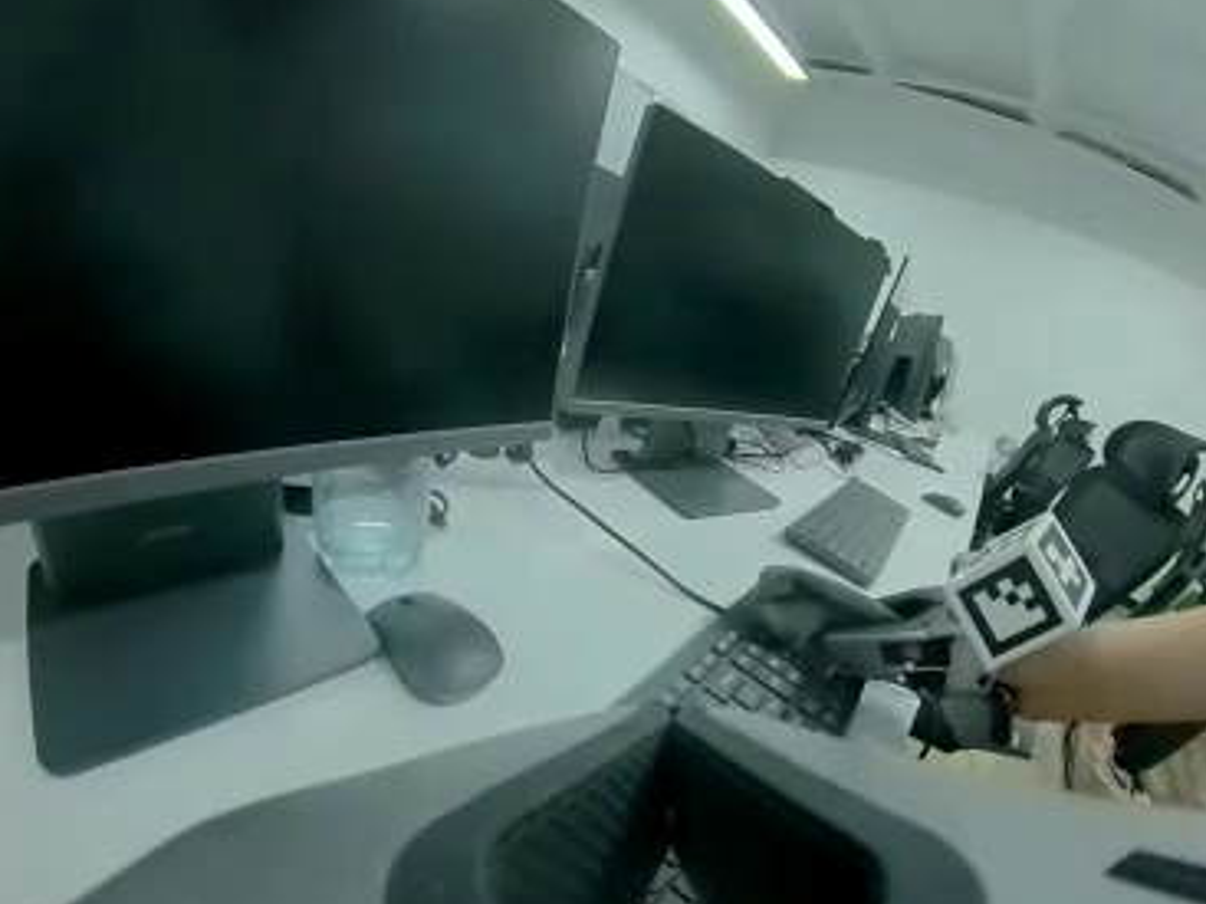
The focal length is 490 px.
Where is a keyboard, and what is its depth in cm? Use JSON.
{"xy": [856, 527], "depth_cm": 73.3}
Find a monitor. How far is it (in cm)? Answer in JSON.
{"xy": [737, 294], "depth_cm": 59.2}
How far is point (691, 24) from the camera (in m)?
3.043
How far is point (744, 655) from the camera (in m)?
0.376
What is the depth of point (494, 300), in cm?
31.9
